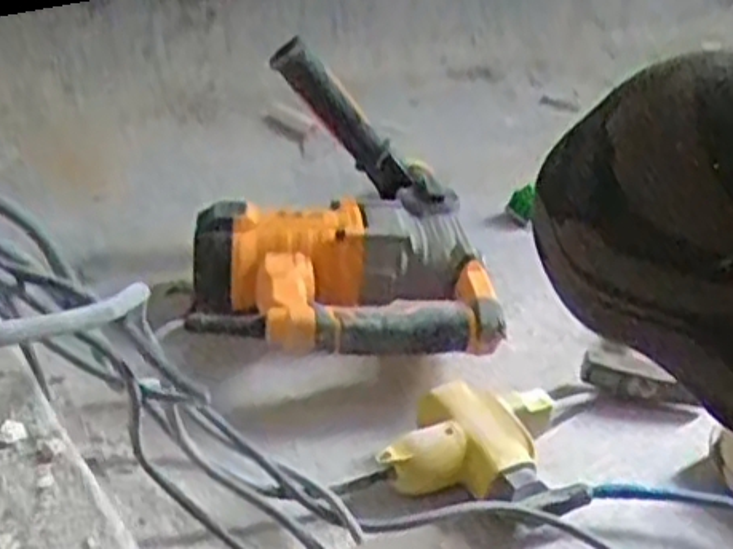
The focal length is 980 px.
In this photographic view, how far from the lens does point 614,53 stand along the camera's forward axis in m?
1.603

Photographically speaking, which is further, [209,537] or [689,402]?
[689,402]

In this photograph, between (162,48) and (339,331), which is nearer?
(339,331)

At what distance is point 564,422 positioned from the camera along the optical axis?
74.5 cm

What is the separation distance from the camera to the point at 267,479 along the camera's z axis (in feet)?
2.042

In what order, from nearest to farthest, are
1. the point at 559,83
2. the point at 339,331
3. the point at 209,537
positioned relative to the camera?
the point at 209,537 < the point at 339,331 < the point at 559,83

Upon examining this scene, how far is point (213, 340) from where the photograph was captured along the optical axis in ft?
2.312

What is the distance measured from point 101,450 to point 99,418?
3.1cm

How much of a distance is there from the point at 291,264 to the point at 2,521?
0.507 m

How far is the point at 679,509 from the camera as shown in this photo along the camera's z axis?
65.0 centimetres

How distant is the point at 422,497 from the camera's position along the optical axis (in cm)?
64.4

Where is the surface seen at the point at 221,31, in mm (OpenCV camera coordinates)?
(-184, -309, 1248)

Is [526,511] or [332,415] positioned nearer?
[526,511]

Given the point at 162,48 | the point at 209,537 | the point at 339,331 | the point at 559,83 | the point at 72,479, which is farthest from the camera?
the point at 559,83

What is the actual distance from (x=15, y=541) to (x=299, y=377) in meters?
0.490

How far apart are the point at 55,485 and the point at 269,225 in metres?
0.511

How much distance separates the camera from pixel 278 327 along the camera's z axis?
72.1cm

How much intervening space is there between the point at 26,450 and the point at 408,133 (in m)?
1.015

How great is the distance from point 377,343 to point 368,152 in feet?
0.827

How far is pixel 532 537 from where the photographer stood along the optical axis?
0.630 m

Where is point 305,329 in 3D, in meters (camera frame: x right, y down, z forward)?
(-0.045, 0.041, 0.735)

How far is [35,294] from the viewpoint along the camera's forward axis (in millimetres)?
417

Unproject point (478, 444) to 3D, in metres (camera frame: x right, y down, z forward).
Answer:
(0.074, 0.113, 0.645)
